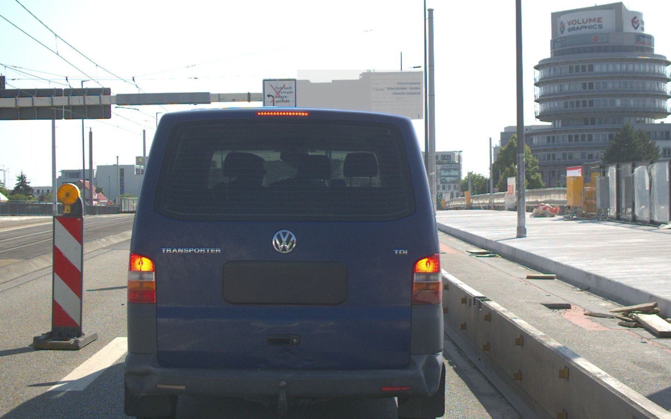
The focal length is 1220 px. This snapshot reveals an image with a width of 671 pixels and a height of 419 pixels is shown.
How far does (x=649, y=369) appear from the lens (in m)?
10.5

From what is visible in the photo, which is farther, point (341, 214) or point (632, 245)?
point (632, 245)

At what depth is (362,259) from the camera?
6709 millimetres

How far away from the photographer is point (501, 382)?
9.44 m

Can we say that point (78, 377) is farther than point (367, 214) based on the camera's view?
Yes

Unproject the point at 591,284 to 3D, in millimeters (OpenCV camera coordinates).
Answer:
(4061, 1187, 19404)

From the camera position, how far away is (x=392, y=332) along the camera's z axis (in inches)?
261

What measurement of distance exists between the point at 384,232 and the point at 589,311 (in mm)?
9533

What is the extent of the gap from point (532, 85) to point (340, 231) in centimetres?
2409

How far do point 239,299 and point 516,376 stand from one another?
3.03 m

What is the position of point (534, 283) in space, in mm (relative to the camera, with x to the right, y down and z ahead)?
(3102, 1149, 19018)

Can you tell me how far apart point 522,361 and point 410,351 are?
7.67ft

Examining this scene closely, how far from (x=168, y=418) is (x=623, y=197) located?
121 ft

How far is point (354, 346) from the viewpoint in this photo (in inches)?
263

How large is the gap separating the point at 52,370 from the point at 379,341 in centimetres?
419

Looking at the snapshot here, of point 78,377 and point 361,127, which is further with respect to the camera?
point 78,377

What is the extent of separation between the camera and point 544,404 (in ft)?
26.0

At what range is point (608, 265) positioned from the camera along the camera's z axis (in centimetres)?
2019

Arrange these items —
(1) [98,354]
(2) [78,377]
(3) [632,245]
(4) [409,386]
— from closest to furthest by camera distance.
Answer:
(4) [409,386] < (2) [78,377] < (1) [98,354] < (3) [632,245]

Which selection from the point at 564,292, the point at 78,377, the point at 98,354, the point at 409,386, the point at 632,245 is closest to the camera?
the point at 409,386

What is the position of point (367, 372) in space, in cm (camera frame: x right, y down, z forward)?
(17, 89, 671)

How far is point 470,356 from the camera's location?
35.7ft

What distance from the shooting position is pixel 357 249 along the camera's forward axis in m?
6.65
